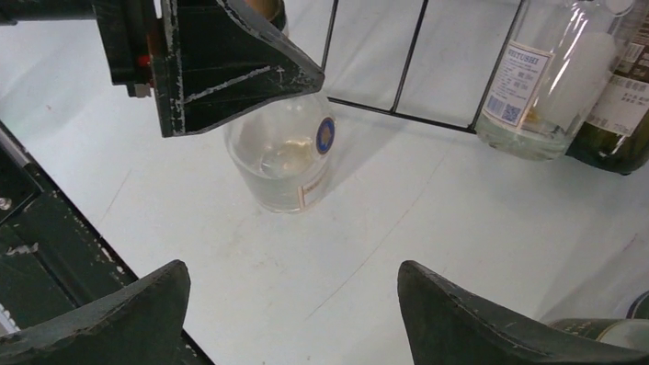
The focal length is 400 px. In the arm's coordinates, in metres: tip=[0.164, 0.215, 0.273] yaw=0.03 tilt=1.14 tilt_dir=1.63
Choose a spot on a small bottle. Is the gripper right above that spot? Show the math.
Small bottle: pixel (572, 36)
Where the gripper would land: (311, 305)
Offset right in the image ≈ 0.226 m
Offset up in the image ≈ 0.212 m
Image right, in the arm's axes = (cos(yaw), sin(yaw)) = (cos(0.03), sin(0.03)) = (1.000, 0.030)
Image up, in the arm's axes = (-sin(yaw), cos(yaw)) = (-0.030, 1.000)
Move = offset right × image right + offset up × image up = 0.226 × (1.000, 0.030) + 0.212 × (-0.030, 1.000) = (0.220, 0.219) m
New position = tip + move = (0.164, 0.215) + (0.220, 0.219) = (0.384, 0.434) m
Length of the move = √(0.220² + 0.219²) = 0.310 m
Lined up (within 0.02 m)? 0.310 ≥ 0.02, so no
